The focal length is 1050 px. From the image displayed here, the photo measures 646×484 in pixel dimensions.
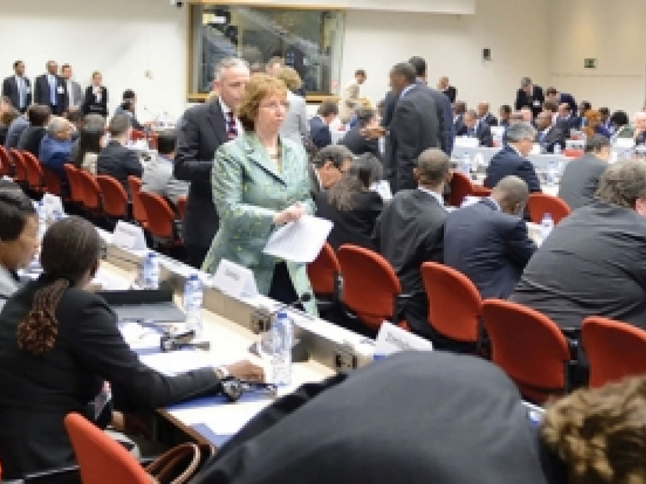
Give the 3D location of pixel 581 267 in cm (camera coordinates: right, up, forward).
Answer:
(109, -11, 445)

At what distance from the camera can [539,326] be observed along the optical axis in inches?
158

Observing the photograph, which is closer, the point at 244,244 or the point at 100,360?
the point at 100,360

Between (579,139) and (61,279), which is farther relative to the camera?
(579,139)

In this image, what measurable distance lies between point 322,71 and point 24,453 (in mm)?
17520

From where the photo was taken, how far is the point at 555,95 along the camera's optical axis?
59.5 feet

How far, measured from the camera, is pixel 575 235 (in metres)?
4.52

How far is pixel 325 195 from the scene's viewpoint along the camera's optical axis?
20.6 feet

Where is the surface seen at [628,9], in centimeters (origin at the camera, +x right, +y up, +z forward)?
(608, 463, 2087)

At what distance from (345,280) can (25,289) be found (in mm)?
2708

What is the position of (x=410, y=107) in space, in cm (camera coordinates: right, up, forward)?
(69, 106, 827)

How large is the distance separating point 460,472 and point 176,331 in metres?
2.90

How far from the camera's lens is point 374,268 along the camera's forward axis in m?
5.17

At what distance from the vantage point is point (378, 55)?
67.8ft

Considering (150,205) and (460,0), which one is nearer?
(150,205)

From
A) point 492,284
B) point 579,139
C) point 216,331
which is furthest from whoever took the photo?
point 579,139

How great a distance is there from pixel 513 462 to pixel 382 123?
8733mm

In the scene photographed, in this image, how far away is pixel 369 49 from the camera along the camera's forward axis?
67.3ft

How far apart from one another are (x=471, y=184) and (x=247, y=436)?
7.95m

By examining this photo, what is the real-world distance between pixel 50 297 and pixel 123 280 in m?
2.13

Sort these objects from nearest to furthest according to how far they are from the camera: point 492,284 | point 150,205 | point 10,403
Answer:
1. point 10,403
2. point 492,284
3. point 150,205

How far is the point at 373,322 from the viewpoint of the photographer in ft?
18.0

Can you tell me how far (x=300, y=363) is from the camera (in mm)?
3671
